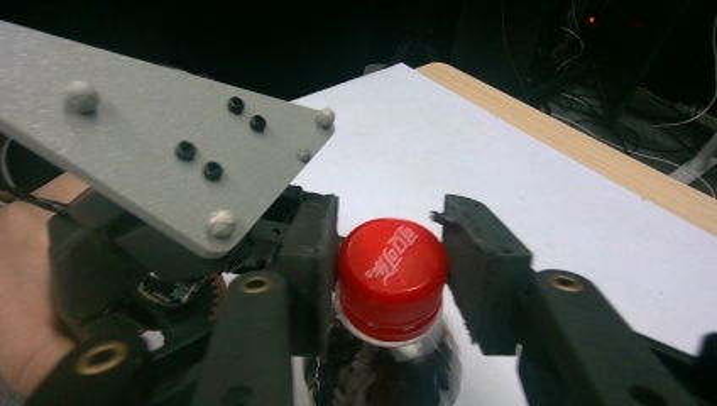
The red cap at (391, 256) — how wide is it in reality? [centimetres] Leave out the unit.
3.1
